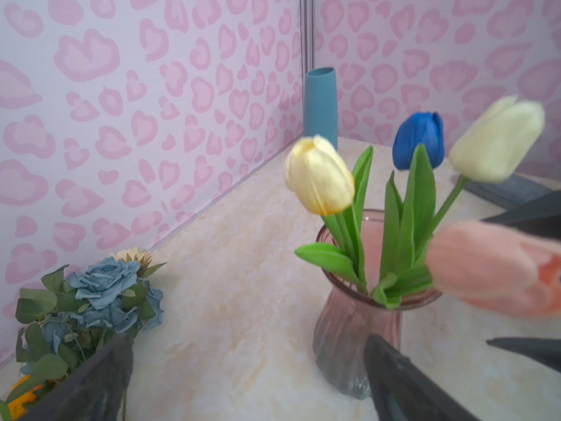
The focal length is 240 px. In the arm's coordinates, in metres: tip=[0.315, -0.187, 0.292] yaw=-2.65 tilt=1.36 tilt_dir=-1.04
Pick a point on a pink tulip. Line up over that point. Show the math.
Pink tulip: pixel (492, 265)
Going straight down, the gripper lands: below the picture
Error right in the picture: about 0.098 m
Error up in the picture: about 0.014 m
Picture right, in the arm's axes = (cos(yaw), sin(yaw)) = (cos(-2.65), sin(-2.65)) = (-0.882, -0.472)
Picture up, in the arm's axes = (-sin(yaw), cos(yaw)) = (0.472, -0.882)
Move = error right * picture right + error up * picture up = 0.098 * (-0.882, -0.472) + 0.014 * (0.472, -0.882) = (-0.080, -0.059) m
Target = tip + move = (0.315, -0.187) + (-0.080, -0.059) = (0.235, -0.246) m
Length of the move = sqrt((-0.080)^2 + (-0.059)^2) = 0.099 m
Lined up already (within 0.02 m)? 0.099 >= 0.02, so no
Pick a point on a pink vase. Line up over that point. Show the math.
Pink vase: pixel (351, 318)
Going straight down, the gripper lands: below the picture
Error right in the picture: about 0.081 m
Error up in the picture: about 0.075 m
Picture right, in the arm's axes = (cos(yaw), sin(yaw)) = (cos(-2.65), sin(-2.65)) = (-0.882, -0.472)
Picture up, in the arm's axes = (-sin(yaw), cos(yaw)) = (0.472, -0.882)
Move = error right * picture right + error up * picture up = 0.081 * (-0.882, -0.472) + 0.075 * (0.472, -0.882) = (-0.036, -0.104) m
Target = tip + move = (0.315, -0.187) + (-0.036, -0.104) = (0.279, -0.291) m
Length of the move = sqrt((-0.036)^2 + (-0.104)^2) = 0.110 m
Lined up already (within 0.02 m)? 0.110 >= 0.02, so no
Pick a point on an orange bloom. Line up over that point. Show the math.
Orange bloom: pixel (22, 402)
Going straight down, the gripper lands: below the picture
Error right in the picture: about -0.364 m
Error up in the picture: about 0.063 m
Picture right, in the arm's axes = (cos(yaw), sin(yaw)) = (cos(-2.65), sin(-2.65)) = (-0.882, -0.472)
Picture up, in the arm's axes = (-sin(yaw), cos(yaw)) = (0.472, -0.882)
Move = error right * picture right + error up * picture up = -0.364 * (-0.882, -0.472) + 0.063 * (0.472, -0.882) = (0.351, 0.116) m
Target = tip + move = (0.315, -0.187) + (0.351, 0.116) = (0.666, -0.071) m
Length of the move = sqrt(0.351^2 + 0.116^2) = 0.370 m
Lined up already (within 0.02 m)? 0.370 >= 0.02, so no
